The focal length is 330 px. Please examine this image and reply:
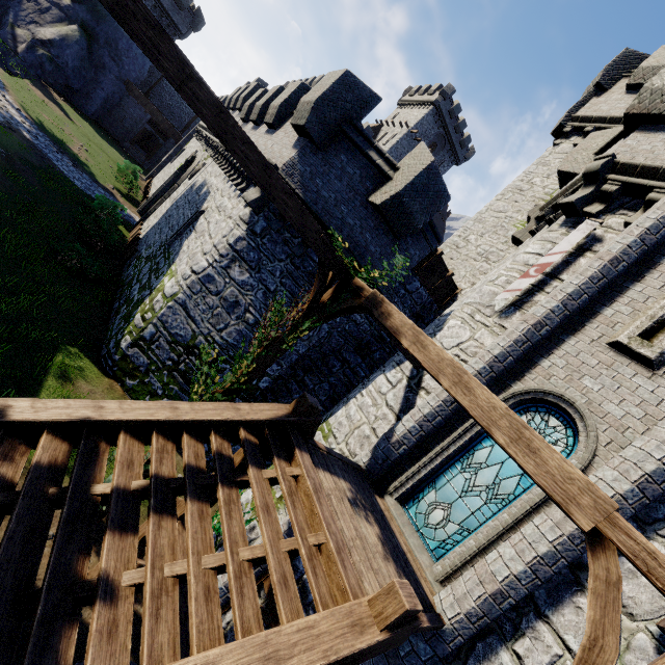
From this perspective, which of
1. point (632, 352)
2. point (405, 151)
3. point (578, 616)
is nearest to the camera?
point (578, 616)

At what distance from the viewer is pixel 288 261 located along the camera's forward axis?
10.3 m

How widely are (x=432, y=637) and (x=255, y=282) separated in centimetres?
911

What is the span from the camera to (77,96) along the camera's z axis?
3403 cm

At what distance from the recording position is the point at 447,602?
5.31 meters

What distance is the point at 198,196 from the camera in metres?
16.3

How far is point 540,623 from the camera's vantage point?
5004mm

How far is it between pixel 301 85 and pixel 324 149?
4401 millimetres

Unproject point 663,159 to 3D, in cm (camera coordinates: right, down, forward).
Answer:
(737, -385, 741)

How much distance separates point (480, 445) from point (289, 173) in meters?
8.76

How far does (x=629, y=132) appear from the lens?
8633 mm

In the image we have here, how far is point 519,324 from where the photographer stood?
7117 millimetres

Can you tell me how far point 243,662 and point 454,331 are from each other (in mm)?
7583

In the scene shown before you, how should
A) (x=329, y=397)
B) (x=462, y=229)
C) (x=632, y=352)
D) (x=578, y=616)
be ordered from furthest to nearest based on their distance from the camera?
1. (x=462, y=229)
2. (x=329, y=397)
3. (x=632, y=352)
4. (x=578, y=616)

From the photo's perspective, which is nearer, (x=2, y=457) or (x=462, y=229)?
(x=2, y=457)

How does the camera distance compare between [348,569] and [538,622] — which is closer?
[348,569]

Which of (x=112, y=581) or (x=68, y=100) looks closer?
(x=112, y=581)

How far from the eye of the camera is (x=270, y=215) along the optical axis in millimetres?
10344

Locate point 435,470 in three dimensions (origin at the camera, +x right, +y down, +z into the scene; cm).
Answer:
(222, 296, 715)

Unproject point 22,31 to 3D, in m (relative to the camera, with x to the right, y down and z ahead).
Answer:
(-28.58, -27.72, 30.64)

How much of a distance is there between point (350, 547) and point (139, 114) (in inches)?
1946

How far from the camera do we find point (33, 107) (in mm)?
24141

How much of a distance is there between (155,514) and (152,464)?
2.16 ft
